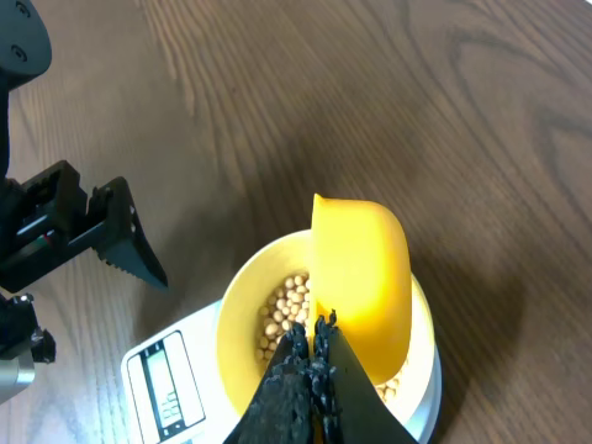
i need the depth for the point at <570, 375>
24.4 cm
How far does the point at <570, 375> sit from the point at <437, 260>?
10.6 cm
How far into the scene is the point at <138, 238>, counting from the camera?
25.9 cm
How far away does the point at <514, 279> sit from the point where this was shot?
27.3 cm
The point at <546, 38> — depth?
33.5 cm
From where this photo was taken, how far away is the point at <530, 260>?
27.4 cm
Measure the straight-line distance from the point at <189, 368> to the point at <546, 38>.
39.4 cm
